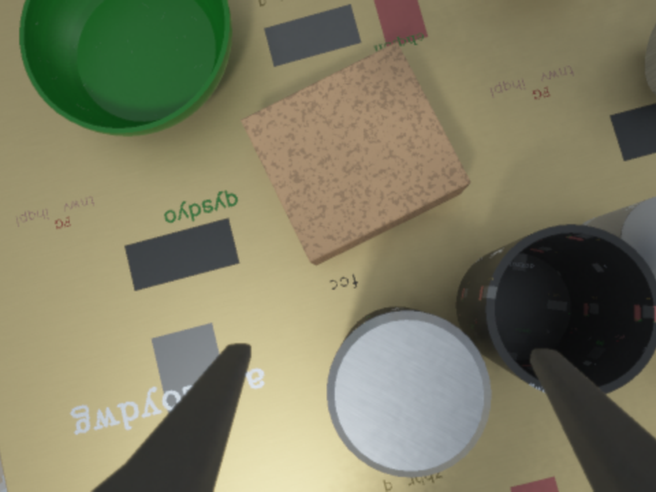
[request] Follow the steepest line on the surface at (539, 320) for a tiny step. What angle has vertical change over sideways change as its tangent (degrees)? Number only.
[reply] 0
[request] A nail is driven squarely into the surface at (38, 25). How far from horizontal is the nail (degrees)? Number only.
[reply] 14
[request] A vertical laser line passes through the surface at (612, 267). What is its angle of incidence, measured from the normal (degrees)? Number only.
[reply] 89
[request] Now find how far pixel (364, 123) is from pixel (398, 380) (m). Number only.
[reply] 0.15
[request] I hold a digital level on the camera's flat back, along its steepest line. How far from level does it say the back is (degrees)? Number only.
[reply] 6
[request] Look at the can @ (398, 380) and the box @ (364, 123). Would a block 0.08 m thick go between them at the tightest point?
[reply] No
